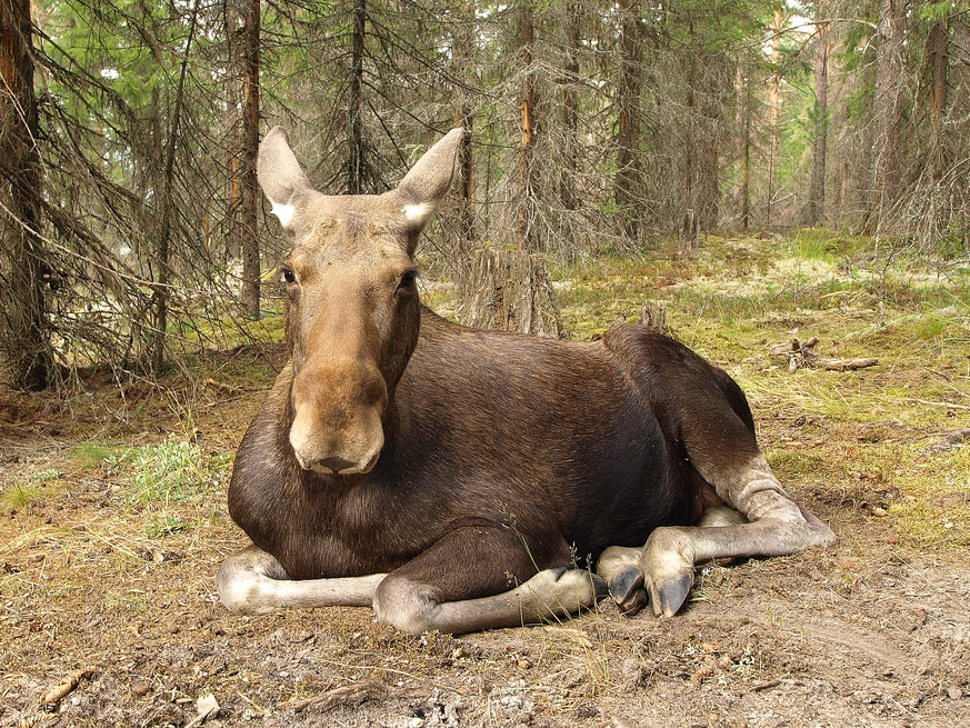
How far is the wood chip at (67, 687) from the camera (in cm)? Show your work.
Endpoints: (40, 706), (93, 667)
True span ≈ 25.2 cm
Span in the image = √((93 - 40)² + (706 - 667)²) = 66 px
Focal length ≈ 770 px
Distance from the camera = focal length · true span / span in the image = 770 · 25.2 / 66 = 294.0 cm
